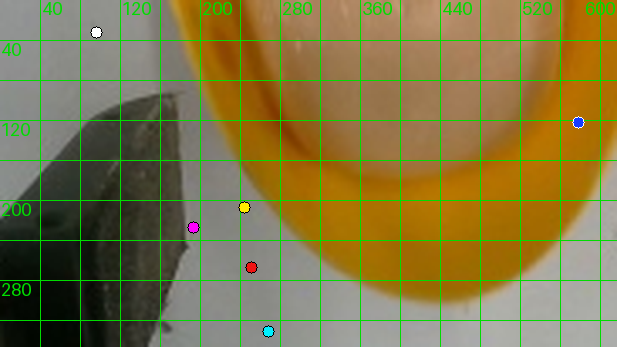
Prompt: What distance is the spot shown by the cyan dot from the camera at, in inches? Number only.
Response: 7.2

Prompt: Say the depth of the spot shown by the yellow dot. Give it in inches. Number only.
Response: 7.0

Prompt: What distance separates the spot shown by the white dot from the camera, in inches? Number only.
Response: 6.6

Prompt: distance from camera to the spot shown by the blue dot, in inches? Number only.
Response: 6.3

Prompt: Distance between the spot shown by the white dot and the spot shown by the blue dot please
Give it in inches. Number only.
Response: 4.4

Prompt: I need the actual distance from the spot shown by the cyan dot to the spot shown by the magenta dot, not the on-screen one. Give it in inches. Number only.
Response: 1.2

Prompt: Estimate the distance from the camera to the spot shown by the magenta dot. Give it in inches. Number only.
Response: 7.0

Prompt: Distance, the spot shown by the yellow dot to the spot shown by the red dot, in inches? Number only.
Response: 0.6

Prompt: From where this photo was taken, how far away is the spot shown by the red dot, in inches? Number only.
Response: 7.1

